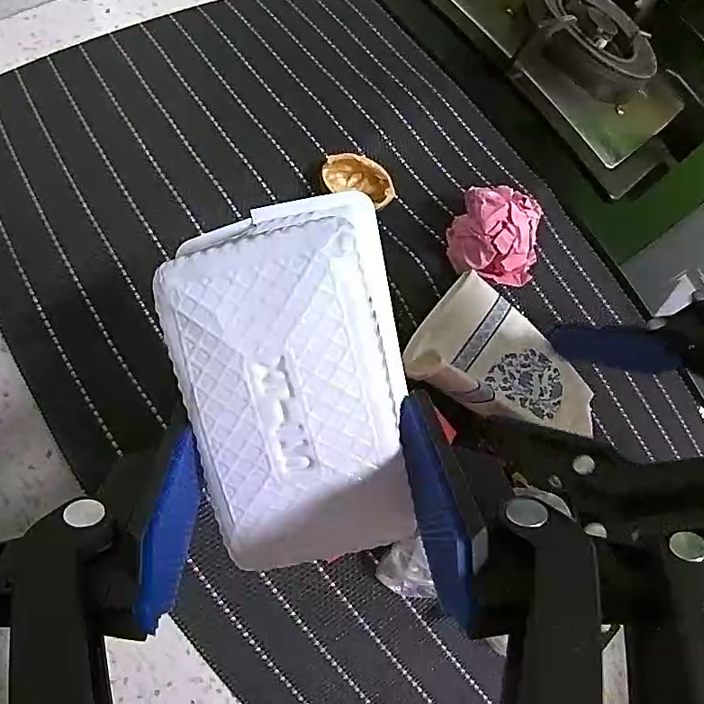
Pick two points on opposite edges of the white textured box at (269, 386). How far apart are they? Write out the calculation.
Physical size ≈ 4.1 cm
Edges: (185, 402), (401, 362)
Apparent size = √((401 − 185)² + (402 − 362)²) = 220 px
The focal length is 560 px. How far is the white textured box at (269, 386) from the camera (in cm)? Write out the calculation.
Distance from the camera = focal length × physical size / apparent size = 560 × 4.1 / 220 = 10.4 cm
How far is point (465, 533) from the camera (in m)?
0.073
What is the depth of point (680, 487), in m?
0.125
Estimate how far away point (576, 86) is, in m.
0.358
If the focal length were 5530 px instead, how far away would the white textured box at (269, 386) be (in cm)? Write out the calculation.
Distance from the camera = focal length × physical size / apparent size = 5530 × 4.1 / 220 = 103.1 cm
